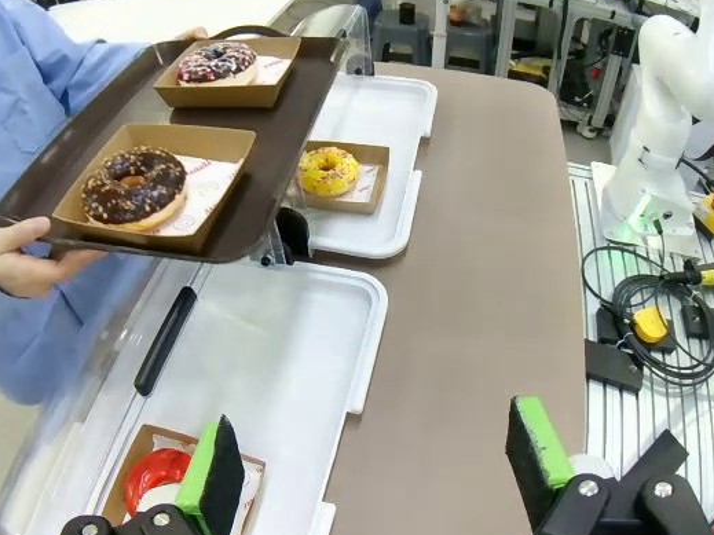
Q: Is point <412, 348> nearer than 1 m to the camera or not?
A: Yes
Q: What's the distance from my viewpoint to point <625, 506>?
A: 0.084 m
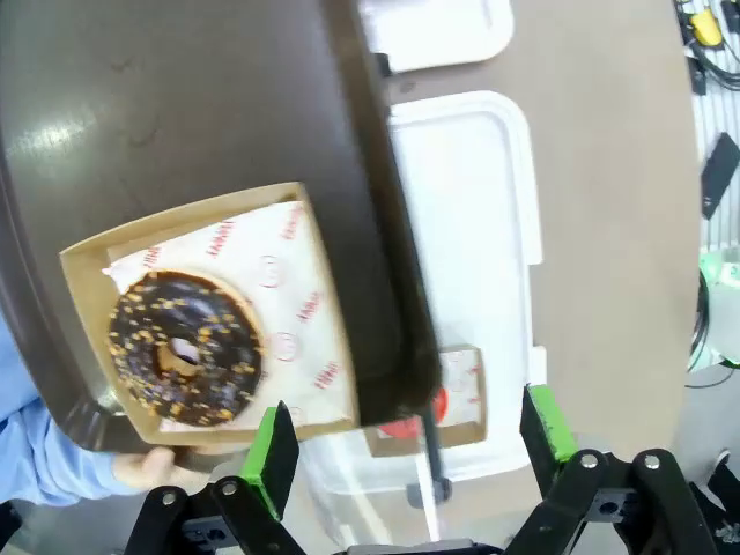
Q: Is point <490, 502> nearer than 0.9 m to the camera or not?
A: Yes
Q: What's the distance from my viewpoint to point <525, 174>?
A: 0.383 m
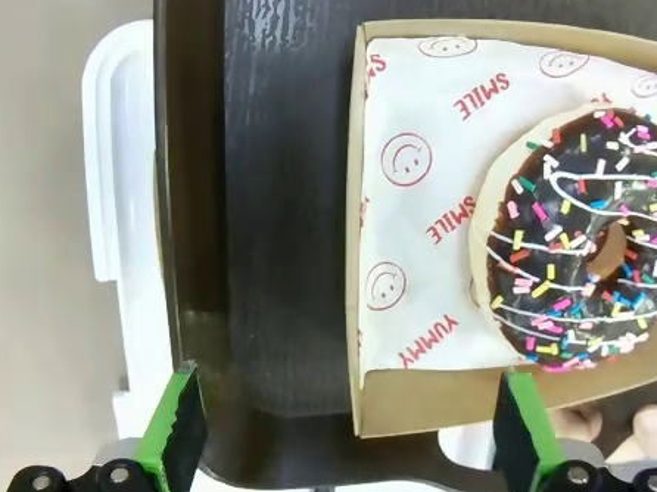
Q: Is point <117, 426> nearer than 1 m to the camera or not?
A: Yes
Q: What's the distance from my viewpoint to the carton at <429, 402>?
A: 0.166 m
